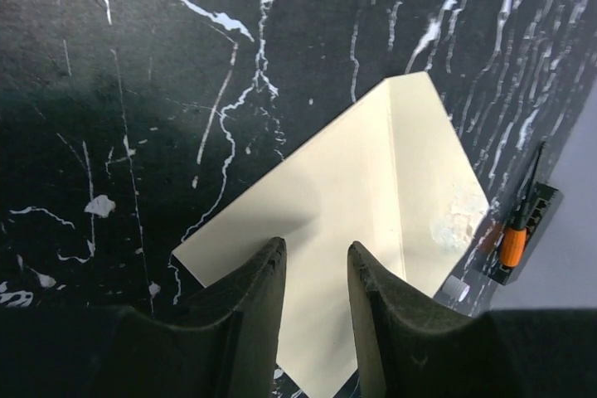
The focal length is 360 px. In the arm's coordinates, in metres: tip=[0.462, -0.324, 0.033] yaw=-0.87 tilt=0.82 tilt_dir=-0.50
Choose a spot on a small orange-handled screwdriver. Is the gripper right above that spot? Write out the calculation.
Small orange-handled screwdriver: at (516, 231)
Going straight down, the gripper lands at: (295, 232)
Gap right in the image ≈ 0.364 m
Gap up in the image ≈ -0.200 m
Image right, in the arm's axes = (cos(yaw), sin(yaw)) = (cos(-0.87), sin(-0.87)) = (0.645, -0.764)
Image up, in the arm's axes = (-sin(yaw), cos(yaw)) = (0.764, 0.645)
Move = gap right × image right + gap up × image up = 0.364 × (0.645, -0.764) + (-0.200) × (0.764, 0.645) = (0.082, -0.407) m
Goal = tip + move = (0.462, -0.324) + (0.082, -0.407) = (0.544, -0.731) m
Distance to move = √(0.082² + (-0.407)²) = 0.415 m
Lined up (within 0.02 m)? 0.415 ≥ 0.02, so no
